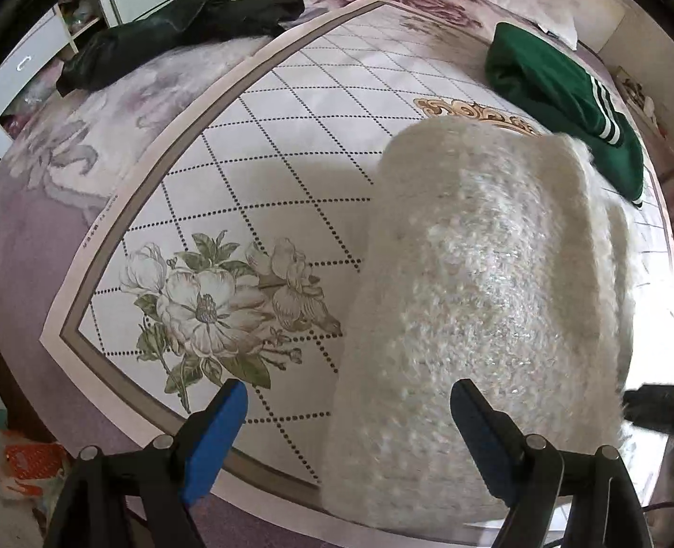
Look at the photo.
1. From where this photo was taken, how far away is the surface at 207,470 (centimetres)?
approx. 6.5 centimetres
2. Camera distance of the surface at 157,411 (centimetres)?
approx. 19.2 centimetres
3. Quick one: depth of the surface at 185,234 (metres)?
approx. 0.248 metres
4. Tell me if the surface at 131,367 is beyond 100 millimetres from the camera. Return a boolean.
true
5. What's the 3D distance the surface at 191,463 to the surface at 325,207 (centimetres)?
approx. 24.2 centimetres
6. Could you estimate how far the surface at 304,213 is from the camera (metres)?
approx. 0.267 metres
